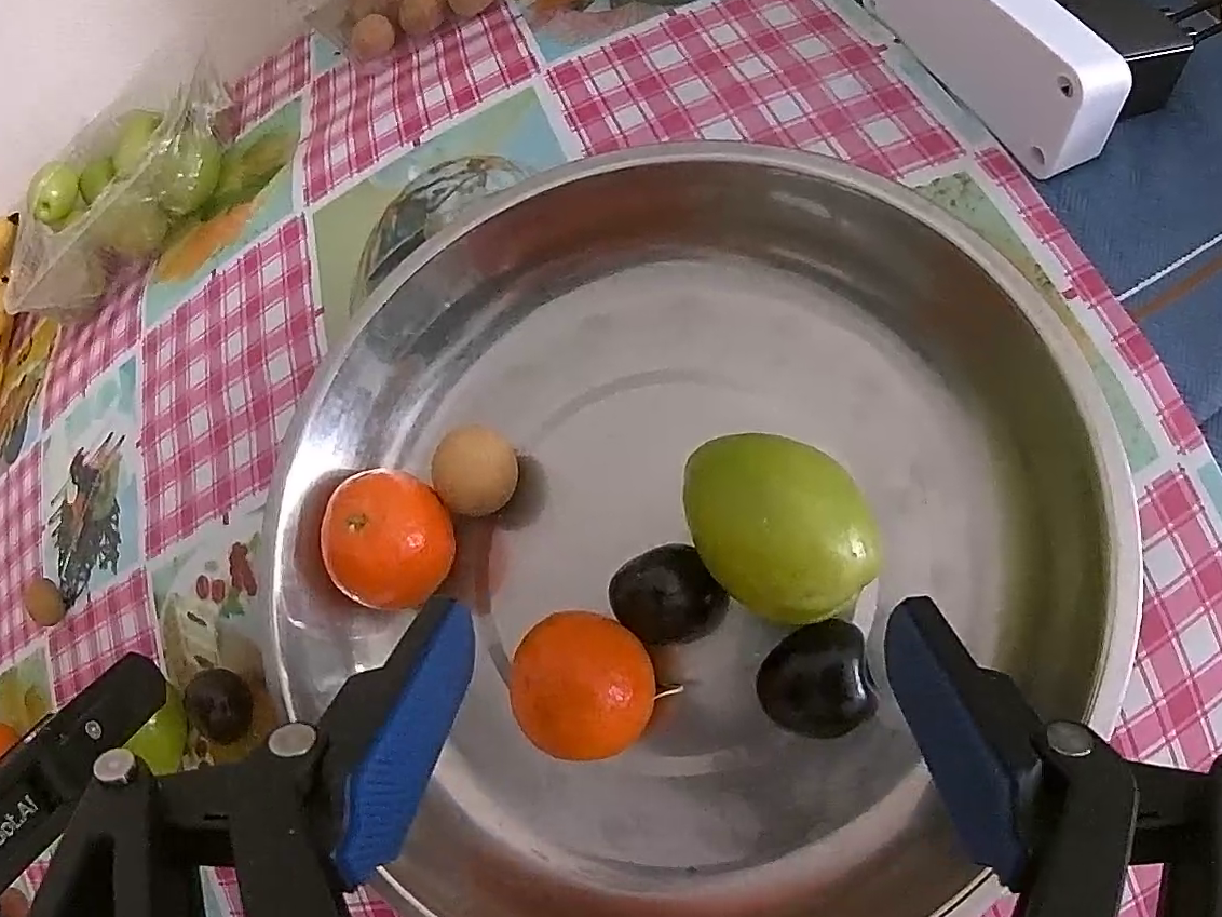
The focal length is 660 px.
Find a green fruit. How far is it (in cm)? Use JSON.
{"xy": [776, 516], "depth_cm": 14.1}
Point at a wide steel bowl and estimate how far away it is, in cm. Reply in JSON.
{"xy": [621, 311], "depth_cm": 20.0}
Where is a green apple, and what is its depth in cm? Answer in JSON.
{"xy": [182, 179], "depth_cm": 25.6}
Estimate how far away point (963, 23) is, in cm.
18.0
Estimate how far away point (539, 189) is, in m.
0.185
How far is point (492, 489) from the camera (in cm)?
17.7
